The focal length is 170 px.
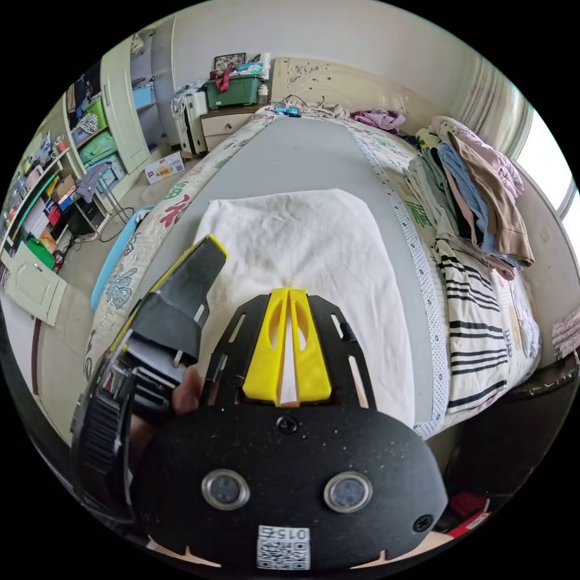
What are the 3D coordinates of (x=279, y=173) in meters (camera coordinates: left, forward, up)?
(0.031, 0.431, 0.353)

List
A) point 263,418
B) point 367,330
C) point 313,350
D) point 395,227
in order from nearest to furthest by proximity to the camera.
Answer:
point 263,418 → point 313,350 → point 367,330 → point 395,227

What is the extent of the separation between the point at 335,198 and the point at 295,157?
0.405 m

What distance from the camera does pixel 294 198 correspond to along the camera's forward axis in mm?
266

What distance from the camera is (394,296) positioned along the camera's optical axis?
8.88 inches

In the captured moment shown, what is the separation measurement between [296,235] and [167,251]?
262 mm

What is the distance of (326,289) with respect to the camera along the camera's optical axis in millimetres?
218

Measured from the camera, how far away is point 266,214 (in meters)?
0.267

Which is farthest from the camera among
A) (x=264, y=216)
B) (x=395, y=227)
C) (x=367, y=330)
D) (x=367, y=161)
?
(x=367, y=161)

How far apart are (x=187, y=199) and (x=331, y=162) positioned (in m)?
0.509

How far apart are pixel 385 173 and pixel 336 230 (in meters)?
0.609

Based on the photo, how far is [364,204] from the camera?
27.7 cm

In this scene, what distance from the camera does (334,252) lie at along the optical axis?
0.234 m

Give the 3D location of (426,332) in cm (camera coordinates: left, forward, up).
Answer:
(-25.7, 25.1, -7.6)

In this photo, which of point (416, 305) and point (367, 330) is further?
point (416, 305)

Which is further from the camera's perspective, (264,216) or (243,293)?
(264,216)

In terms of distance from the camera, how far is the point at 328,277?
0.224 meters

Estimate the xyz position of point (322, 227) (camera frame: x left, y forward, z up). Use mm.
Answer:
(-49, 244, 98)

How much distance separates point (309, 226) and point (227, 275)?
0.458 feet

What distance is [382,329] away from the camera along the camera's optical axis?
0.677 feet

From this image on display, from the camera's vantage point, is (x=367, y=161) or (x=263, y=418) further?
(x=367, y=161)

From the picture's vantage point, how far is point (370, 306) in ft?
0.710

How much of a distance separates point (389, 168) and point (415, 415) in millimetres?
914
